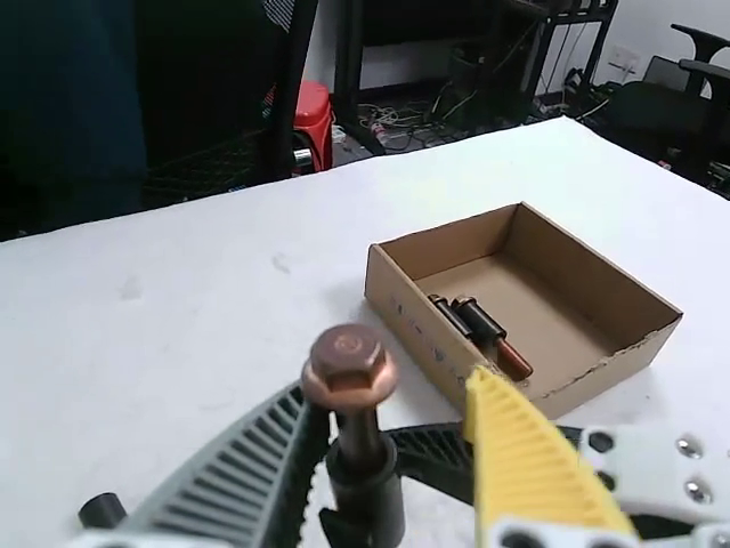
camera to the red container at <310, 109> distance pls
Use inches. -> 59
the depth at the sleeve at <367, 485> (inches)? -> 5
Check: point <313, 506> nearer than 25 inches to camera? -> Yes.
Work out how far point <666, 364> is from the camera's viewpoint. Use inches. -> 14
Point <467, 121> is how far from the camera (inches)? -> 102
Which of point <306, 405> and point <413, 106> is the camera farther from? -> point <413, 106>
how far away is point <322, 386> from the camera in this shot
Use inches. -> 4
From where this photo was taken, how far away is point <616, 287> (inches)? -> 15
